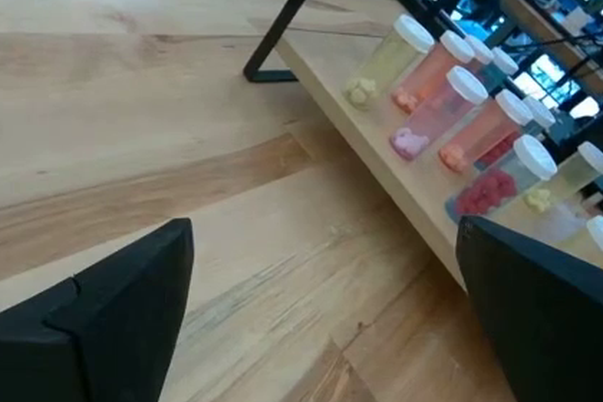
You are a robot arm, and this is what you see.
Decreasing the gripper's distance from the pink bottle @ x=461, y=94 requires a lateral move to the right.
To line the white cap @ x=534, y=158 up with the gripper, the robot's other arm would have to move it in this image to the left.
